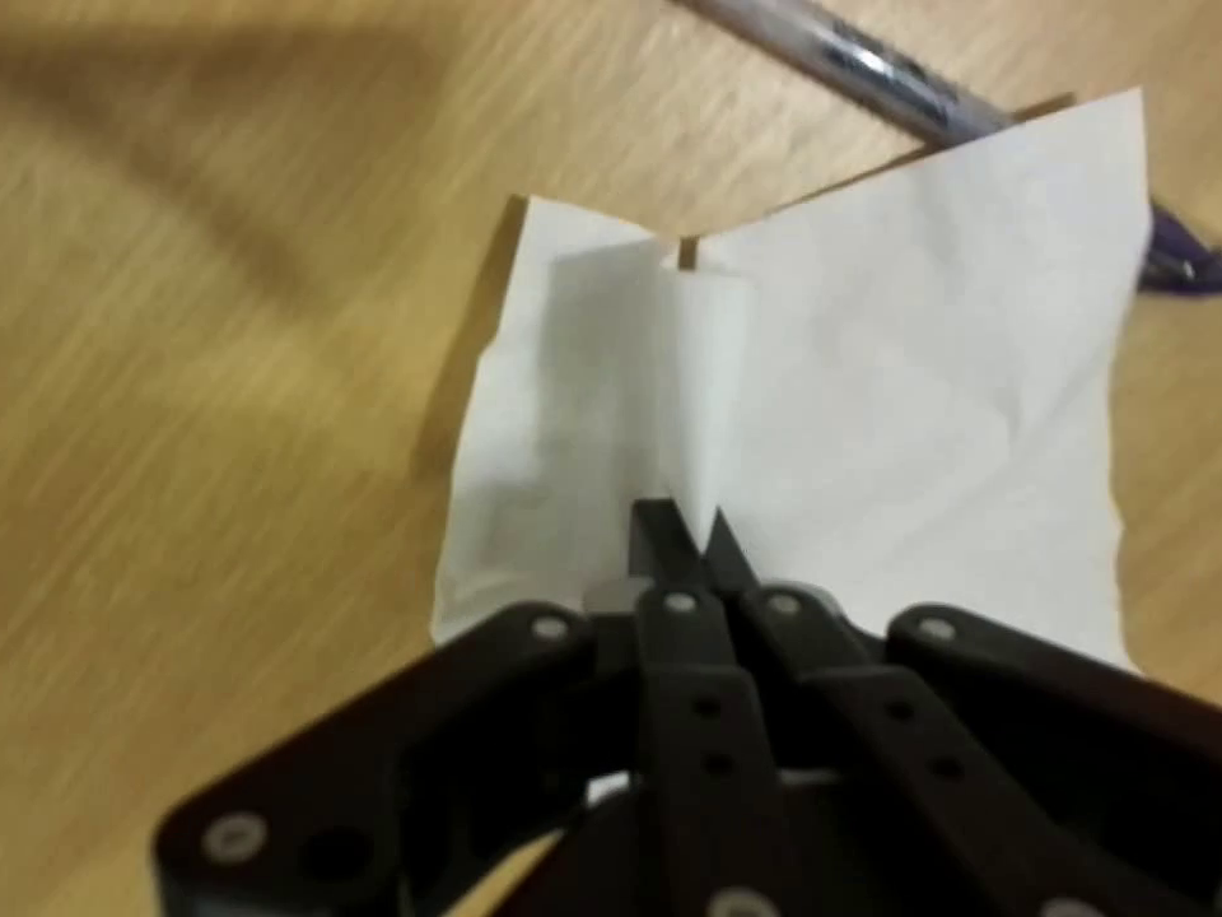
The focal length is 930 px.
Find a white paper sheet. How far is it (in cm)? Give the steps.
Position in the image: (838, 386)
Endpoints: (483, 355), (1108, 378)
Size in the image = √((1108 - 483)² + (378 - 355)²) = 625 px
Physical size ≈ 12.7 cm
Depth = focal length × physical size / size in the image = 930 × 12.7 / 625 = 18.9 cm
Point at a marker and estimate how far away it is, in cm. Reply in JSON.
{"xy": [934, 116], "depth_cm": 17.1}
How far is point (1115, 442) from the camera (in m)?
0.205
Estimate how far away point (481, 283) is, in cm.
18.1
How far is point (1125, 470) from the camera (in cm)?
20.8
